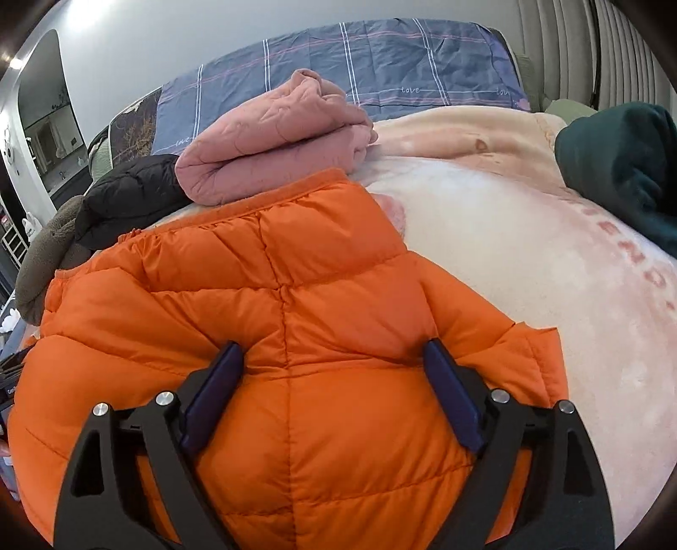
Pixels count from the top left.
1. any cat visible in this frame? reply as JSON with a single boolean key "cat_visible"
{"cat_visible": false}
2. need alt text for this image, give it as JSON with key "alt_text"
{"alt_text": "Wrist-camera view of two gripper jaws in front of a quilted orange garment on a bed, with other folded or bundled items behind it"}
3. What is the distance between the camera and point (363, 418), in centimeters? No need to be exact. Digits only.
8
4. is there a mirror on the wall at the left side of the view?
Yes, there's a tall mirror with a rounded top on the left.
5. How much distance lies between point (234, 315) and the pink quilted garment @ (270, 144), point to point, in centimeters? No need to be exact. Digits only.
20
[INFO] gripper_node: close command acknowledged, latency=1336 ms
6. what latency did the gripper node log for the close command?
The logged latency was 1336 ms.
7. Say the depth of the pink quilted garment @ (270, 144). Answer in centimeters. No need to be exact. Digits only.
24
